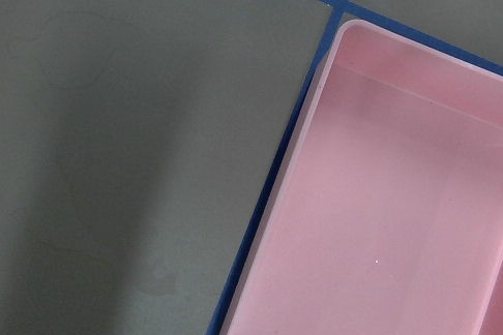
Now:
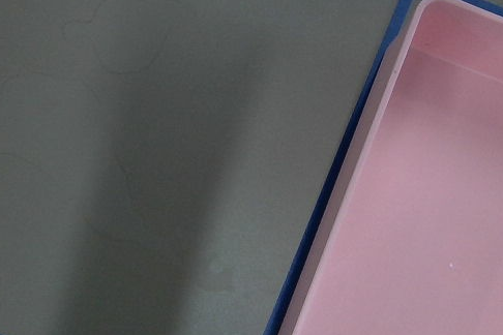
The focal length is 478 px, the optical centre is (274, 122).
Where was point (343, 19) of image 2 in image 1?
[277, 39]
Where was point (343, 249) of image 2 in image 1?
[279, 251]
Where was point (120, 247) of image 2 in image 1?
[64, 257]
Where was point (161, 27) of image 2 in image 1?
[106, 44]
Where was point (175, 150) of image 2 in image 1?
[119, 161]
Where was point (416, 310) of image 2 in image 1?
[346, 305]
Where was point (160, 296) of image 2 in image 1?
[105, 302]
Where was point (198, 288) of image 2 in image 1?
[142, 294]
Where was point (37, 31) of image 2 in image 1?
out of view
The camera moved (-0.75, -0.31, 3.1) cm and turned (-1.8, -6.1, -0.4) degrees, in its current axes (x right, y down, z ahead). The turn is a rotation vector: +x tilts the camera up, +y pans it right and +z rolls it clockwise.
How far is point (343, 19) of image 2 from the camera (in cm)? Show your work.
Same point in image 1: (277, 39)
Lens distortion: small
With the camera's turn undone = (277, 39) rotated by (1.8, 6.1, 0.4) degrees = (329, 23)
Parallax in x = 329 - 343 = -14 px
Pixels from centre = 329 - 274 = 55 px
Depth = (focal length * move right - pixels from centre * move ahead) / parallax = (478 * (-0.75) - 55 * 3.1) / (-14) = (-358.5 - 170.5) / (-14) = -529 / (-14) = 37.8 cm
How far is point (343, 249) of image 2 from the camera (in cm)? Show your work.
Same point in image 1: (279, 251)
Lens distortion: small
With the camera's turn undone = (279, 251) rotated by (1.8, 6.1, 0.4) degrees = (329, 236)
Parallax in x = 329 - 343 = -14 px
Pixels from centre = 329 - 274 = 55 px
Depth = (focal length * move right - pixels from centre * move ahead) / parallax = (478 * (-0.75) - 55 * 3.1) / (-14) = (-358.5 - 170.5) / (-14) = -529 / (-14) = 37.8 cm
